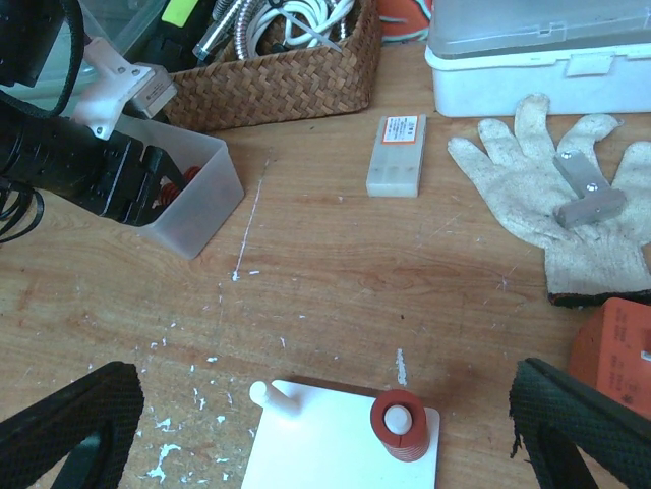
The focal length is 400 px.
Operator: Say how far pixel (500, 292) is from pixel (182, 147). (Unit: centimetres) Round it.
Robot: 34 cm.
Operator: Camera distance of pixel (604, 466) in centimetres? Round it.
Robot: 6 cm.
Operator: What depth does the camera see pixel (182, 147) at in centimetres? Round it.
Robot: 42 cm.
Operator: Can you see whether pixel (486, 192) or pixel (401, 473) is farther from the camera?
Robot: Pixel (486, 192).
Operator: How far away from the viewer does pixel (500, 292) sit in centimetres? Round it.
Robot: 30 cm.
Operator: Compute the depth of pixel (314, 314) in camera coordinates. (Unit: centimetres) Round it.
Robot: 33 cm.
